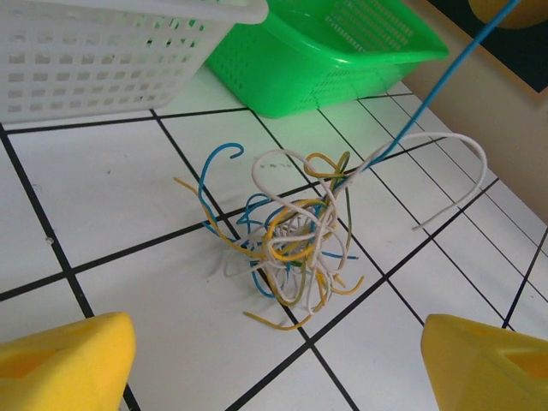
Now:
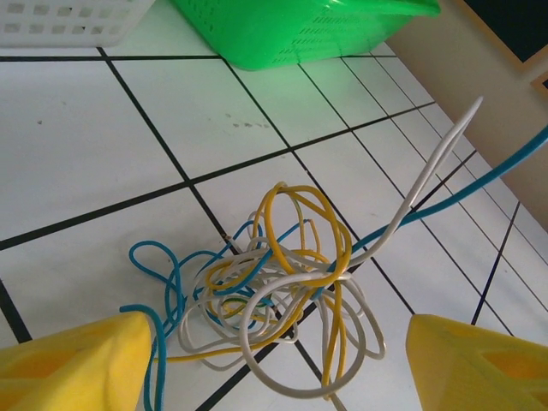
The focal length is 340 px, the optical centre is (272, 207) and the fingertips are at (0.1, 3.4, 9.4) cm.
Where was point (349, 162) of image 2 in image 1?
[366, 194]
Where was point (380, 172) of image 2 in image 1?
[396, 202]
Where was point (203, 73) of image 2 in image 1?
[233, 123]
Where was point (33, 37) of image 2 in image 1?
[106, 107]
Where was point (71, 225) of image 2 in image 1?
[134, 251]
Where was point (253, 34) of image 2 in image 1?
[275, 89]
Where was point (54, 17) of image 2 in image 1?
[122, 92]
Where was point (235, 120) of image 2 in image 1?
[261, 162]
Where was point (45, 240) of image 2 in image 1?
[124, 261]
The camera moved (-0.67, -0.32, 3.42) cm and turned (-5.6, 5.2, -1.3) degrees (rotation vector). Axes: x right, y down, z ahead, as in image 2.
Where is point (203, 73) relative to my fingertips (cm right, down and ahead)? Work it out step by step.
Match in image 1: (233, 123)
Lens distortion: small, but the point shifts too little to triangulate reliably
Depth ≈ 25.9 cm
Right of the camera = (x - centre x) * depth / focal length = (203 - 272) * 25.9 / 340 = -5.3 cm
Down from the camera = (y - centre y) * depth / focal length = (73 - 207) * 25.9 / 340 = -10.2 cm
From the fingertips = (right, down, depth) - fingertips = (-5.3, -10.2, 25.9) - (0.1, 3.4, 9.4) = (-5.4, -13.6, 16.5) cm
Between the fingers? no
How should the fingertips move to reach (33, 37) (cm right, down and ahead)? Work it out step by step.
Match in image 1: (106, 107)
Lens distortion: small
Corrected for the turn = (106, 107) rotated by (5.6, -5.2, 1.3) degrees = (62, 59)
Disparity in x = 62 - 33 = 29 px
Pixels from centre = 62 - 272 = -210 px
Depth = (focal length * move right - pixels from centre * move ahead) / disparity = (340 * (-0.67) - (-210) * 3.42) / 29 = (-227.8 - (-718.2)) / 29 = 490.4 / 29 = 16.9 cm
Right of the camera ≈ -12.0 cm
Down from the camera ≈ -8.6 cm
From the fingertips = (right, down, depth) - fingertips = (-12.0, -8.6, 16.9) - (0.1, 3.4, 9.4) = (-12.1, -12.0, 7.5) cm
Between the fingers? no
